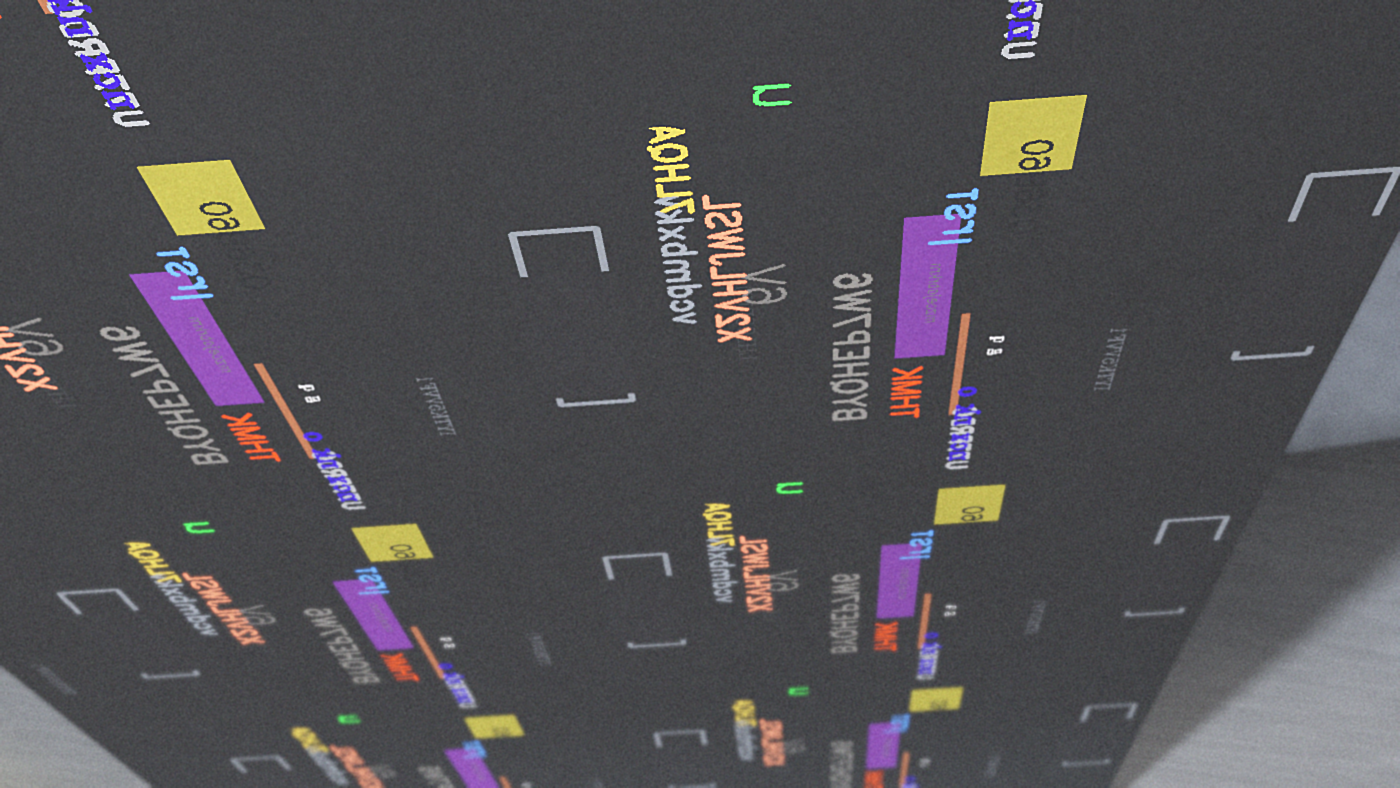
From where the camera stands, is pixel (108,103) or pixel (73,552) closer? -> pixel (108,103)
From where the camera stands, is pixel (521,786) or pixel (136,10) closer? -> pixel (136,10)
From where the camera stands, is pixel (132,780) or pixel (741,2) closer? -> pixel (741,2)
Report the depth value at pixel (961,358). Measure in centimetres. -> 18.1 centimeters
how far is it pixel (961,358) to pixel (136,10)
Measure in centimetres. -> 9.4 centimeters
